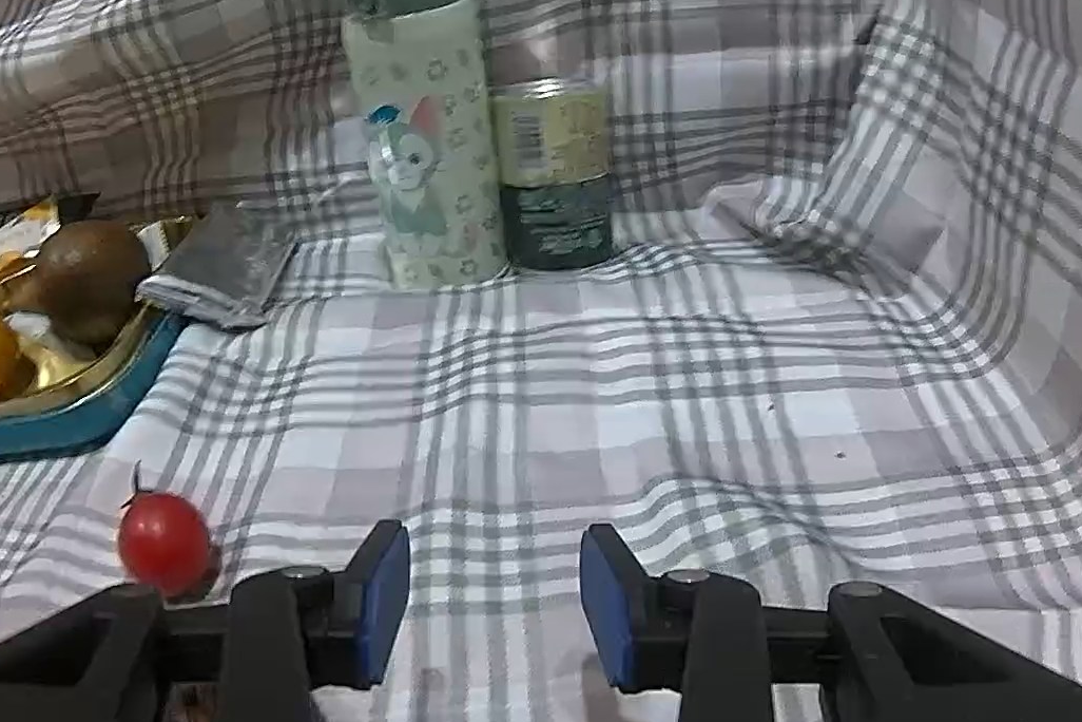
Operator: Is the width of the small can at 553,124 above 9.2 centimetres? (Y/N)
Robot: N
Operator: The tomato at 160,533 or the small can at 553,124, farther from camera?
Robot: small can
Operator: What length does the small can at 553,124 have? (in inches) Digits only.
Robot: 3.8
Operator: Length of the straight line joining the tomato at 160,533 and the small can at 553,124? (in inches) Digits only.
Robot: 10.2
